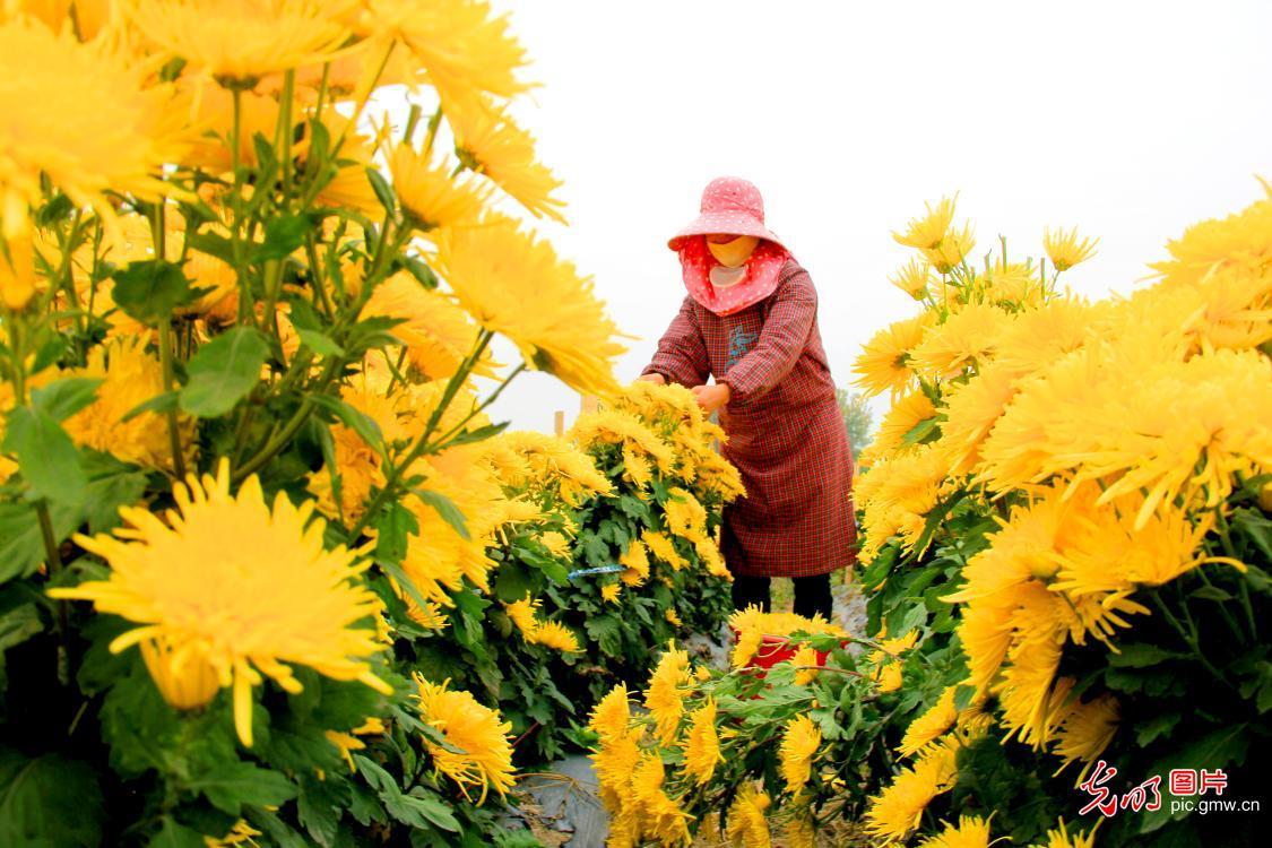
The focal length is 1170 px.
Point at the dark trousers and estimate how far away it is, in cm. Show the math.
Position in the image: (803, 594)
Endpoints: (733, 591), (830, 596)
Apparent size = √((830 - 733)² + (596 - 591)²) = 97 px
Real size ≈ 32.8 cm
Depth = focal length × real size / apparent size = 1170 × 32.8 / 97 = 395.6 cm
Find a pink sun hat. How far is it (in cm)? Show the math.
Position in the image: (728, 213)
Endpoints: (667, 243), (763, 205)
Apparent size = √((763 - 667)² + (243 - 205)²) = 103 px
Real size ≈ 34.1 cm
Depth = focal length × real size / apparent size = 1170 × 34.1 / 103 = 387.3 cm
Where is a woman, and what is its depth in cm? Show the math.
Position in the image: (764, 398)
Endpoints: (715, 181), (811, 612)
Apparent size = √((811 - 715)² + (612 - 181)²) = 442 px
Real size ≈ 145.0 cm
Depth = focal length × real size / apparent size = 1170 × 145.0 / 442 = 383.8 cm
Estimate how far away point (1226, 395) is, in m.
1.423
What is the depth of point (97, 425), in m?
1.405
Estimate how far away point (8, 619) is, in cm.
136.6
